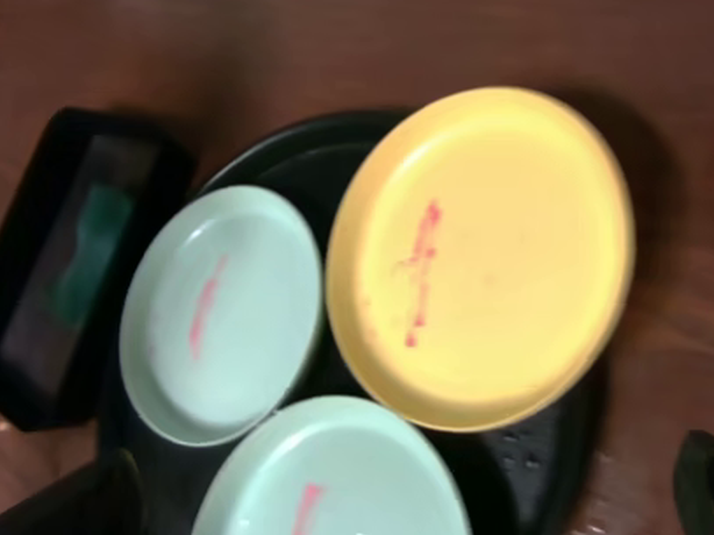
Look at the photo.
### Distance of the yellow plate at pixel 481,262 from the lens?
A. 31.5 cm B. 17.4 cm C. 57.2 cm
A. 31.5 cm

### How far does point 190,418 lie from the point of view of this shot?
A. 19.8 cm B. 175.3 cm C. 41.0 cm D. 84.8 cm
C. 41.0 cm

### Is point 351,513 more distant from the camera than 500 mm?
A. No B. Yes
A. No

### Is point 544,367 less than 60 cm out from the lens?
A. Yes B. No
A. Yes

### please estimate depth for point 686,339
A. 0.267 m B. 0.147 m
A. 0.267 m

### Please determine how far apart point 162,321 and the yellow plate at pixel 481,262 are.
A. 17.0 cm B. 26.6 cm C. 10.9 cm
B. 26.6 cm

